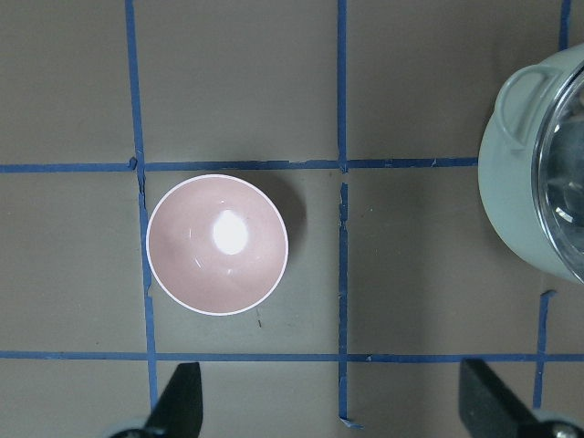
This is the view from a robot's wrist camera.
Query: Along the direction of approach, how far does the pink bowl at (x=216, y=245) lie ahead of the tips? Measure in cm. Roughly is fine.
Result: About 34 centimeters.
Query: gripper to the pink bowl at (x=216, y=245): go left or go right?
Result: Left.
